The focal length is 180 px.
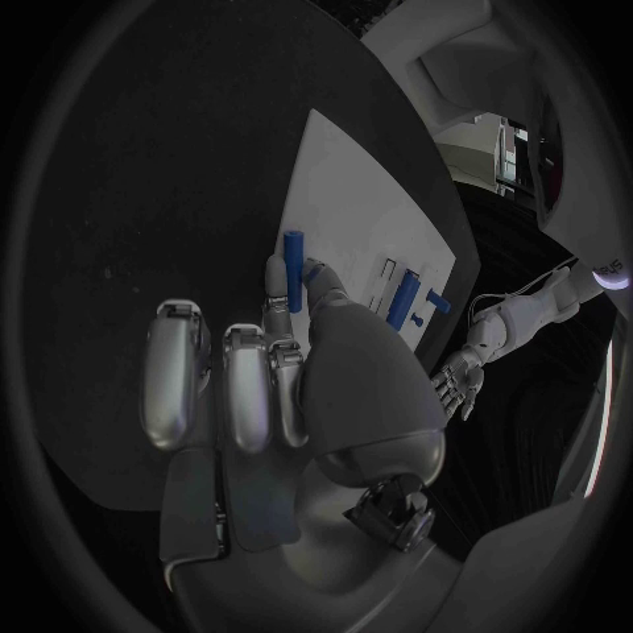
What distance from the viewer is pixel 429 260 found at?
245 mm

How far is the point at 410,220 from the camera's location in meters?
0.186

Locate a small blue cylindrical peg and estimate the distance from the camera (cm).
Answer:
[294,268], 12.9 cm

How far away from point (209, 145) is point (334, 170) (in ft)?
0.295

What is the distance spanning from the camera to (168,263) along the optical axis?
3.63 inches

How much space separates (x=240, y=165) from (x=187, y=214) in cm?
4.1

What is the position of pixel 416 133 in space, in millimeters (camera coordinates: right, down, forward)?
(118, -166, 140)

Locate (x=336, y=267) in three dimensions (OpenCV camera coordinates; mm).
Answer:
(23, -36, 159)

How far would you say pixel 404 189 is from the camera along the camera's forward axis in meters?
0.162

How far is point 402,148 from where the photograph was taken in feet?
0.461

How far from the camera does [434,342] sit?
0.478 metres

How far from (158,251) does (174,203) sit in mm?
27

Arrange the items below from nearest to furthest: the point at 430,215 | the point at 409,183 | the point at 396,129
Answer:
the point at 396,129 → the point at 409,183 → the point at 430,215

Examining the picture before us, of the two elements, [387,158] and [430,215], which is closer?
[387,158]

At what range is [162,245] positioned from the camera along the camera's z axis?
8.6 centimetres

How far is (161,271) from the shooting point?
91mm

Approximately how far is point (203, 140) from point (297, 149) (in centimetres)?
6.2

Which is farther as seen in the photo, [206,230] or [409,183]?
[409,183]
